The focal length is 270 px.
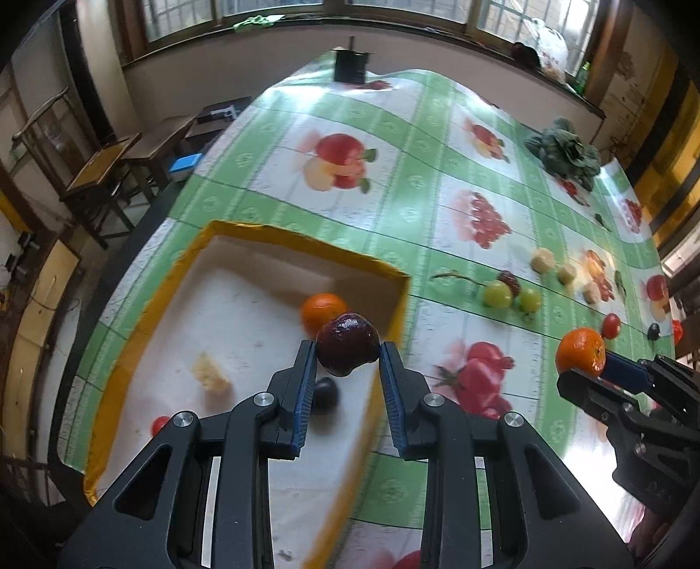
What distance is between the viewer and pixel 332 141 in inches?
11.53

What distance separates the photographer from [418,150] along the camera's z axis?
12.71 inches

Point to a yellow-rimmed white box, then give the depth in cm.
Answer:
(280, 234), 20.8 cm

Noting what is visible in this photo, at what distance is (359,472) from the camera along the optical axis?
0.130 metres

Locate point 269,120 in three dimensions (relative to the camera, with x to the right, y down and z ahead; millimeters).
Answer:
(-101, -216, 295)

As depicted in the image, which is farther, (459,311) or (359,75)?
(359,75)

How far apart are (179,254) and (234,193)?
8.8 cm

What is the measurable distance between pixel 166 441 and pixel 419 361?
0.622ft

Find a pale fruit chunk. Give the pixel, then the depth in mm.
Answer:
(212, 374), 165 mm

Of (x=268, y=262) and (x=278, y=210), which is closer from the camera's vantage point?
(x=268, y=262)

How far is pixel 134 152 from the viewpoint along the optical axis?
84.0 cm

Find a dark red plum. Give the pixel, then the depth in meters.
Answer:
(348,348), 0.118 meters

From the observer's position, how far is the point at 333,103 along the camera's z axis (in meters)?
0.310

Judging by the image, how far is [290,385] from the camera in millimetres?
88

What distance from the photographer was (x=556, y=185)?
35.6 cm

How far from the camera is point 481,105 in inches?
15.77

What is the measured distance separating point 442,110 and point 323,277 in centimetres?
35.9

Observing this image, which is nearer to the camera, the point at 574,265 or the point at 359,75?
the point at 574,265

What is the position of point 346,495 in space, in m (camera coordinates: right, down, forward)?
(0.000, 0.124, 0.125)

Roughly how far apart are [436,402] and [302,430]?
0.043 m

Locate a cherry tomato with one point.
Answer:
(160, 423)
